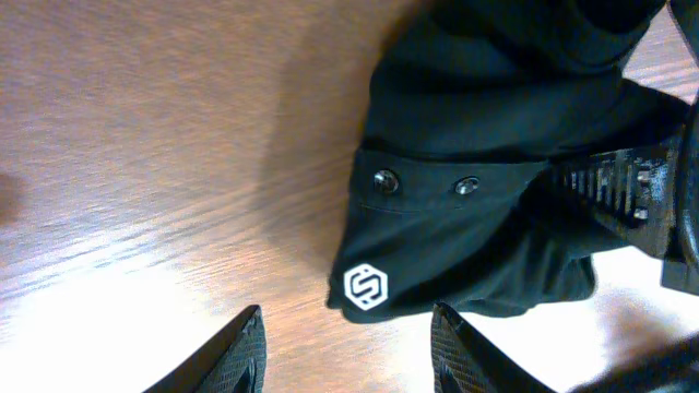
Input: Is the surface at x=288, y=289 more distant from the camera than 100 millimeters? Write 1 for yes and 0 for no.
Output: 1
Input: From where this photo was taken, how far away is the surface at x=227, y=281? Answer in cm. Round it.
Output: I'd estimate 22 centimeters.
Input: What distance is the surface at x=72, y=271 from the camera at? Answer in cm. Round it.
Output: Around 20 centimeters.
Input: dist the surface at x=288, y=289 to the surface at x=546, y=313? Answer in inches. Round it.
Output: About 10 inches apart.
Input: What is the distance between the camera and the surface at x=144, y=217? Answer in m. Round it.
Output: 0.19 meters from the camera.
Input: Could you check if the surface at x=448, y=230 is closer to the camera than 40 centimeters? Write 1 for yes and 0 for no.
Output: 1
